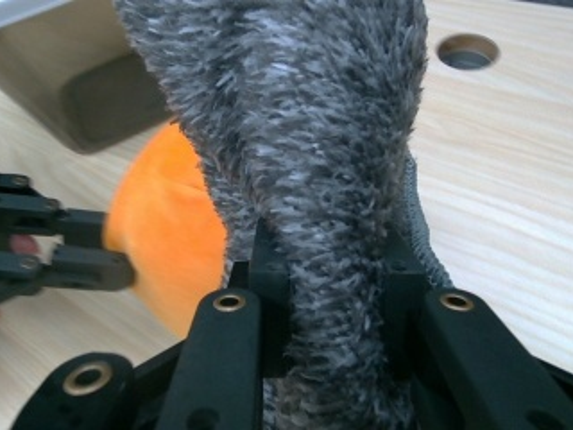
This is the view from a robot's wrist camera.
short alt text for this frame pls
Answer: Black gripper pinching fuzzy grey material
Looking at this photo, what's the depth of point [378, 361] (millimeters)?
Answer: 80
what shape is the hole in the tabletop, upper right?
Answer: Round
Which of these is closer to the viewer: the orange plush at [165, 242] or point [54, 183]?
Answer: orange plush at [165, 242]
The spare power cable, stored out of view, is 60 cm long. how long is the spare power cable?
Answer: The spare power cable is 60 cm long.
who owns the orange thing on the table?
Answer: Can't tell from the photo
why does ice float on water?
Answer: Ice is less dense than liquid water, so it floats.
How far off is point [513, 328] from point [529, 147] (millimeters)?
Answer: 131
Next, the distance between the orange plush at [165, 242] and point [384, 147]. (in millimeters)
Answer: 118
